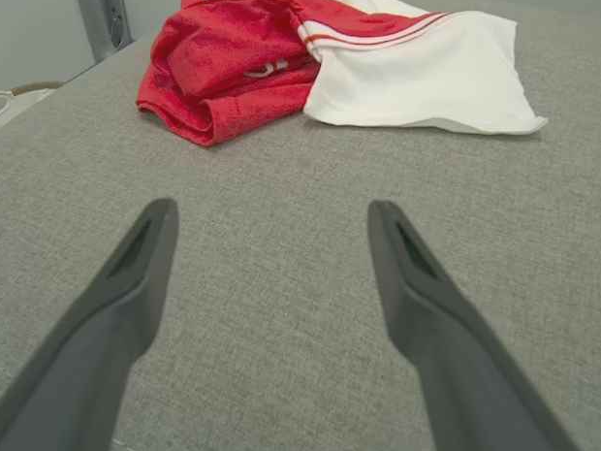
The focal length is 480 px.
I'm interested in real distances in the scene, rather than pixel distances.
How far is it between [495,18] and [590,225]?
0.162 meters

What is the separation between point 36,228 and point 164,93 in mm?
108

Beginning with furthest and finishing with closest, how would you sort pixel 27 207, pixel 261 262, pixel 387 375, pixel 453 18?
pixel 453 18
pixel 27 207
pixel 261 262
pixel 387 375

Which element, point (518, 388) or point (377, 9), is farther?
point (377, 9)

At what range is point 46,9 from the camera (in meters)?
0.740

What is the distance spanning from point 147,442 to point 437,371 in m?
0.134

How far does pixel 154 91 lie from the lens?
277 mm

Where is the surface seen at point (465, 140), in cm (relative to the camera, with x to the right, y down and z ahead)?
(9.0, -4.7, 26.4)

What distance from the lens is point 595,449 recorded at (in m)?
0.169

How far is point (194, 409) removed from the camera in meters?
0.177

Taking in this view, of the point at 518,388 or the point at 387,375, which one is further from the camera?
the point at 387,375

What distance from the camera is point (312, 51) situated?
271 millimetres

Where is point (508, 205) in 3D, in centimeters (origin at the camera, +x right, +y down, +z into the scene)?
(9.9, -1.0, 23.4)

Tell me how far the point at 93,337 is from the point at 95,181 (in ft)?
0.641

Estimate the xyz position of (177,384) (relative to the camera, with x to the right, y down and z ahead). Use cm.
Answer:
(-4.7, 6.1, 18.2)

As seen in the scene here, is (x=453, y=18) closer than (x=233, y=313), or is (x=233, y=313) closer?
(x=233, y=313)

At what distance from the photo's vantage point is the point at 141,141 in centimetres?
26.3

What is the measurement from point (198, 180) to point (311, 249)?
72mm

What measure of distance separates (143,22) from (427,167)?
0.902 m

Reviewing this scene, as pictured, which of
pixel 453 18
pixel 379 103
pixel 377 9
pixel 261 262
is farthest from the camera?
pixel 377 9

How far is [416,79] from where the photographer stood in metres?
0.292

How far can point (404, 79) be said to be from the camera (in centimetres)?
29.1

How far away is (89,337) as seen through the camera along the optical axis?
68 mm
